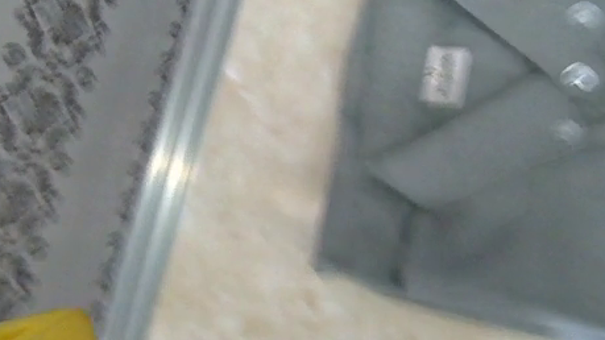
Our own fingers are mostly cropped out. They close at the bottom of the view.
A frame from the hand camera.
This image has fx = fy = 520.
How far should I advance the hand so its fingertips are level with the metal rail? Round it.

The forward distance from the fingertips along the tool axis to the metal rail is 27 centimeters.

How far should I advance the hand so its fingertips are level with the grey shirt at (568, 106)? Round it.

The forward distance from the fingertips along the tool axis to the grey shirt is 20 centimeters.

How much left-right adjustment before the fingers are lined up with the metal rail? Round it.

The left/right displacement of the metal rail relative to the tool tip is 12 centimeters to the left.

How far should the hand move laterally to line up with the grey shirt? Round it.

The left/right gap between the gripper fingers and the grey shirt measures 12 centimeters to the right.

